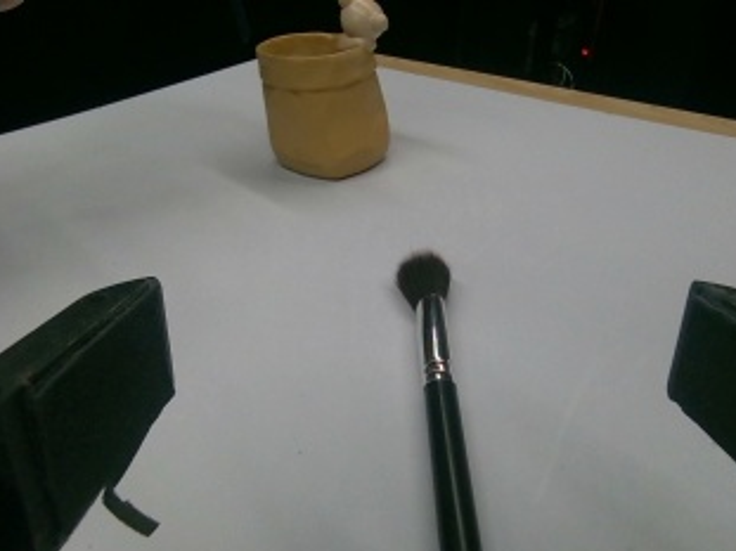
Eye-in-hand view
Input: To drag a cursor across this photo from the handle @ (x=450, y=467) to the tan cup, which way would you move the mouse, left or right?
Output: Left
Input: If this photo were flipped horizontally, left to right, would the tan cup be on the right or left side of the handle?
Output: Right
